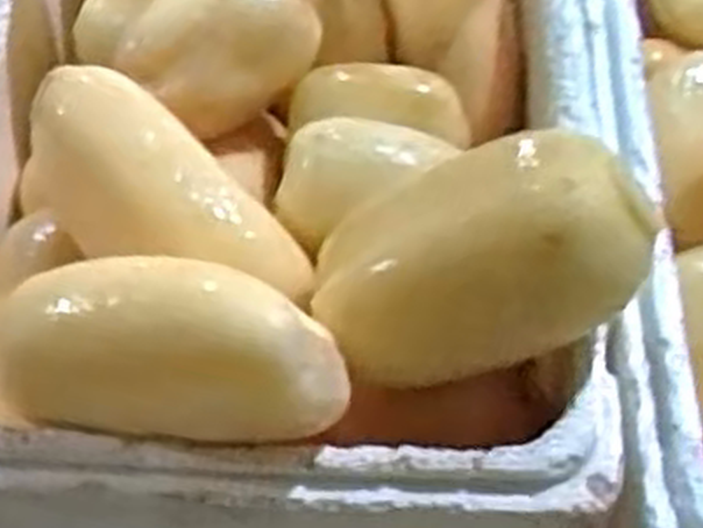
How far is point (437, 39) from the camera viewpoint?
23.08 inches

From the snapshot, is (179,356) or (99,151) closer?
(179,356)

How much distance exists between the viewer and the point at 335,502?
0.415 meters

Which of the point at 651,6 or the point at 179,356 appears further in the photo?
the point at 651,6

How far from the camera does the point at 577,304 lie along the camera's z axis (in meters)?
0.397

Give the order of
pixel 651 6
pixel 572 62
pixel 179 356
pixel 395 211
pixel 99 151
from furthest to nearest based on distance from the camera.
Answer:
pixel 651 6 → pixel 572 62 → pixel 99 151 → pixel 395 211 → pixel 179 356

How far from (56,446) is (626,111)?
0.280 m

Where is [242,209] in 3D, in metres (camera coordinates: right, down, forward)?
(-0.045, -0.022, 0.483)

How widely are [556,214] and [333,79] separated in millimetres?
189

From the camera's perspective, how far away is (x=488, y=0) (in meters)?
0.579

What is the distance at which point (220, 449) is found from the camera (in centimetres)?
41.7

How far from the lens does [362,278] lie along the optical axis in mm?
420

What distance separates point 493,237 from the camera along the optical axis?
0.400 meters

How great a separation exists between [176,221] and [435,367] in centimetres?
12.8

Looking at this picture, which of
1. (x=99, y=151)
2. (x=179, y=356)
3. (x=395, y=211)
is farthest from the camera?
(x=99, y=151)

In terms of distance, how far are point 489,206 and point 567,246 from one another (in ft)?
0.114

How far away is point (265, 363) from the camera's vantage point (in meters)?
0.382

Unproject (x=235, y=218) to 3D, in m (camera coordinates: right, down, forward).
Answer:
(-0.047, -0.019, 0.479)

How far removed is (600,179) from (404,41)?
22.1 cm

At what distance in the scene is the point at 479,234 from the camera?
0.403 metres

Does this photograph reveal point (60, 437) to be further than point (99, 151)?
No

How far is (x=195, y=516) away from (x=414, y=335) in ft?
0.337

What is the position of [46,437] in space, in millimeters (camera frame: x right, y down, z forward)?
(-108, 61, 420)
